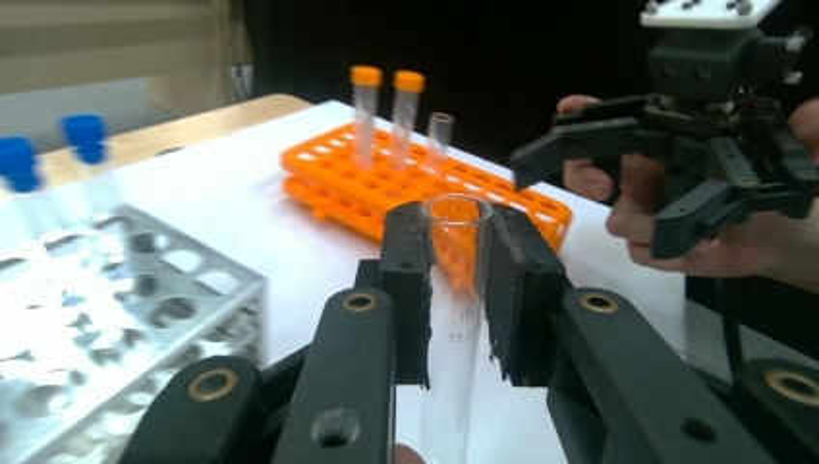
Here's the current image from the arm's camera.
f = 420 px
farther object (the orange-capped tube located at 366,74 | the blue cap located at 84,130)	orange-capped tube
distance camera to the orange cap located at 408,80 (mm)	336
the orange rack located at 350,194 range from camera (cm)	34
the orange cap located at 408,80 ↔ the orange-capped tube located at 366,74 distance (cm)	3
